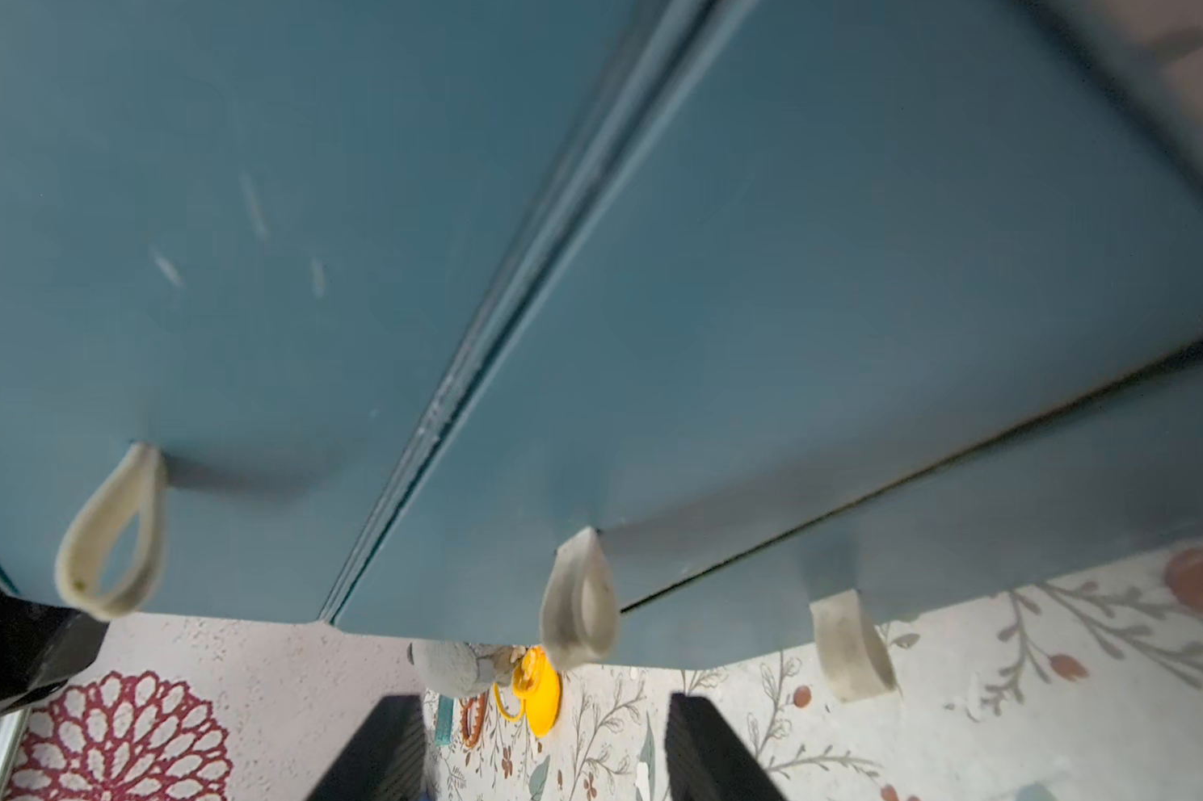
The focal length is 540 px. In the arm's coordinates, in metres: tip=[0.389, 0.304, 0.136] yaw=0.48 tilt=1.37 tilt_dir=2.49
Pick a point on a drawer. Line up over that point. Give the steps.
Drawer: at (901, 234)
Going straight down, the gripper lands at: (974, 768)
Offset right in the picture ≈ 0.083 m (measured parallel to the ground, though from here the point appears left of the landing spot)
Offset up in the picture ≈ 0.027 m
Picture right, in the arm's axes = (cos(yaw), sin(yaw)) = (cos(0.48), sin(0.48)) = (0.887, 0.462)
Picture up, in the arm's axes = (-sin(yaw), cos(yaw)) = (-0.462, 0.887)
Move = offset right * picture right + offset up * picture up = 0.083 * (0.887, 0.462) + 0.027 * (-0.462, 0.887) = (0.061, 0.062) m
Target = tip + move = (0.389, 0.304) + (0.061, 0.062) = (0.450, 0.366) m
Distance to move = sqrt(0.061^2 + 0.062^2) = 0.087 m
Lined up to begin with (within 0.02 m)? 0.087 >= 0.02, so no
